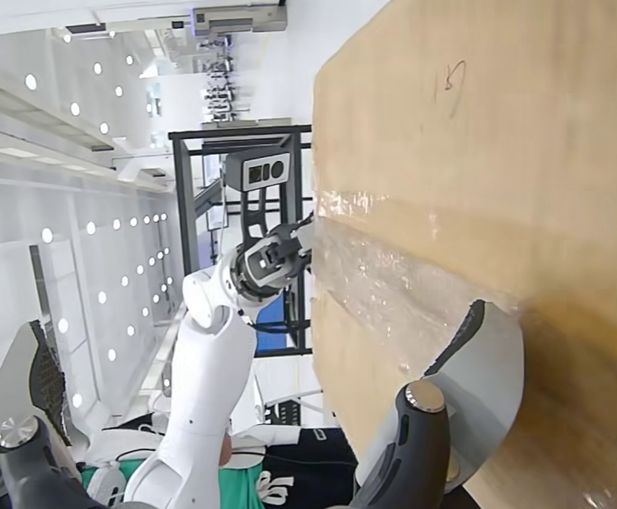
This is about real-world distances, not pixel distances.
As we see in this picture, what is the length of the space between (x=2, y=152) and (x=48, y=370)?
195.86 inches

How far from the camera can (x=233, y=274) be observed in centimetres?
40.5

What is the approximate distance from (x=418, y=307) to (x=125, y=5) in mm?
4347

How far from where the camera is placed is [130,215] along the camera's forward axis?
5735 mm

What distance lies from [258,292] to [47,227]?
17.495ft

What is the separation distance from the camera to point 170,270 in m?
5.98

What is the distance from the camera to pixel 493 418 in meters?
0.08

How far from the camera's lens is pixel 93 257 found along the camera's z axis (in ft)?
16.82

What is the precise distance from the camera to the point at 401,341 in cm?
17.3

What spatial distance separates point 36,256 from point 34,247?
0.351ft

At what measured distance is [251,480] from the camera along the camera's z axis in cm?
73.2

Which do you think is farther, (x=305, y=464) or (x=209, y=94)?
(x=209, y=94)

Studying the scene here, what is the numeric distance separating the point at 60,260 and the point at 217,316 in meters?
5.23

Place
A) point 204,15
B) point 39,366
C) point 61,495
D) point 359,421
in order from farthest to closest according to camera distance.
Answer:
1. point 204,15
2. point 359,421
3. point 39,366
4. point 61,495

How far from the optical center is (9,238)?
152.57 inches

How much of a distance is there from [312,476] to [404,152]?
781mm

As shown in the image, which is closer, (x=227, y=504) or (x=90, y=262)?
(x=227, y=504)

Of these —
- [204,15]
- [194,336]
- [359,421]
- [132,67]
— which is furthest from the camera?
[132,67]

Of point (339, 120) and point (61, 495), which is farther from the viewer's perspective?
point (339, 120)

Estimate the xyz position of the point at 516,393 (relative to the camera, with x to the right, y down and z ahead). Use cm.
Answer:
(4.4, 3.0, 8.2)

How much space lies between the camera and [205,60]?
17.211 feet

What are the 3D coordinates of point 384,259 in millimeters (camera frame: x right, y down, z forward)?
(35, 3, 191)

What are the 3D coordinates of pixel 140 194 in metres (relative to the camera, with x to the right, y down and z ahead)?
(-2.786, -0.977, 5.820)
